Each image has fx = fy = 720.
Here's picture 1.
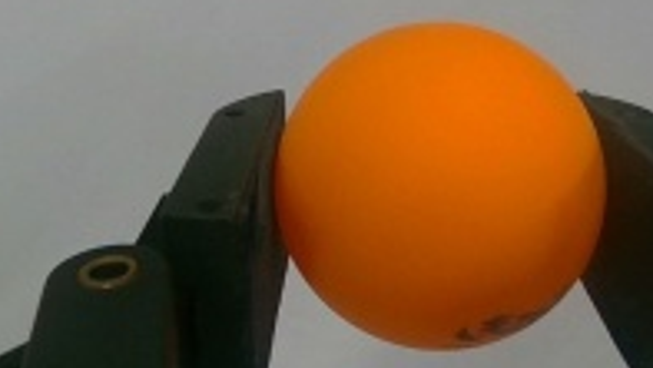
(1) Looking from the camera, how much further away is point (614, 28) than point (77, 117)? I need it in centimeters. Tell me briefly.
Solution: About 4.8 cm further away.
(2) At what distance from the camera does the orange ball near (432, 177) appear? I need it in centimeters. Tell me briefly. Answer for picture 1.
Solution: Roughly 7.9 cm.
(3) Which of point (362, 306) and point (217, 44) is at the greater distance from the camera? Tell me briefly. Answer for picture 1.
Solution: Point (217, 44).
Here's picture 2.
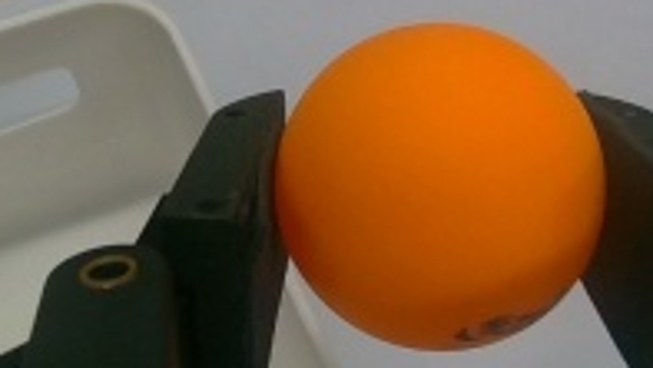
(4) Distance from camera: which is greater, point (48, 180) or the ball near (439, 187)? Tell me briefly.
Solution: Point (48, 180) lies farther out.
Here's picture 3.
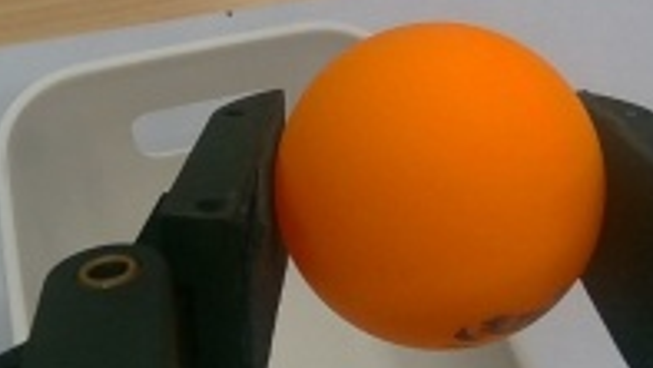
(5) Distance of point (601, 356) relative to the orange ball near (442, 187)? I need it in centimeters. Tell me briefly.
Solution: Straight line: 19.6 cm.
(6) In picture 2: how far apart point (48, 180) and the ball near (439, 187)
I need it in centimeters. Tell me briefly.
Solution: Just about 19.4 cm.
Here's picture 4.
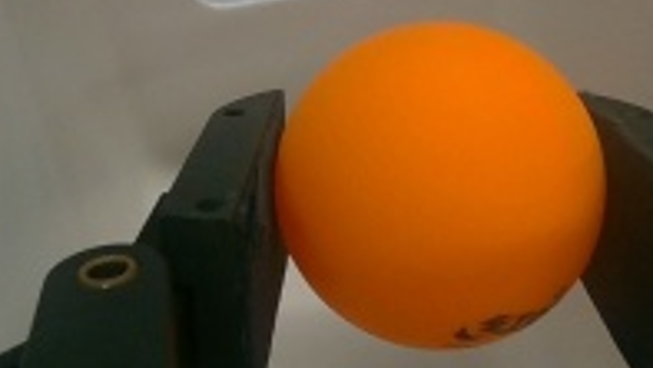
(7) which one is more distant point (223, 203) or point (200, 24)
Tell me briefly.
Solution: Point (200, 24) is further.
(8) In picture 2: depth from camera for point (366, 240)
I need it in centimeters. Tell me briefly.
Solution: 8.1 cm, roughly.
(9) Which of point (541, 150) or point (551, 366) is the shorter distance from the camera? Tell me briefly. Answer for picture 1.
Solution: Pretty sure it's point (541, 150).
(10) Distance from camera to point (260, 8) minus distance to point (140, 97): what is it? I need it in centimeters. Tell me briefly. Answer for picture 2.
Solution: Point (260, 8) is 8.7 cm farther back.
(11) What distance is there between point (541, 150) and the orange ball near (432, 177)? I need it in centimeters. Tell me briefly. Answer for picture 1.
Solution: The distance is about 1.4 cm.
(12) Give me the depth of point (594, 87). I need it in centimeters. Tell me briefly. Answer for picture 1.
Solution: The depth is 28.8 cm.
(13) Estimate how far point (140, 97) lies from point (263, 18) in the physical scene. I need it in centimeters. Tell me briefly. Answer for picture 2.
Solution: The distance is about 10.1 cm.
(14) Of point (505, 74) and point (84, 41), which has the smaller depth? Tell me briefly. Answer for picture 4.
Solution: Point (505, 74), I think.
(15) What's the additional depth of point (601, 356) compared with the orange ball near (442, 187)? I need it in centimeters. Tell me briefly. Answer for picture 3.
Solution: Depth difference is 16.8 cm.
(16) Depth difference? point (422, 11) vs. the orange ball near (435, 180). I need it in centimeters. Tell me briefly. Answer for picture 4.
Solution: 7.2 cm, approximately.
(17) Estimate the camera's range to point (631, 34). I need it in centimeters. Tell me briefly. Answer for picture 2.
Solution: I'd say 32.2 cm.
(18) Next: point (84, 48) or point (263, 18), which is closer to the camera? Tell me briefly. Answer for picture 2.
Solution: Closer: point (84, 48)
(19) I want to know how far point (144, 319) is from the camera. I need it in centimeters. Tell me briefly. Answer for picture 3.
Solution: I'd say 6.7 cm.
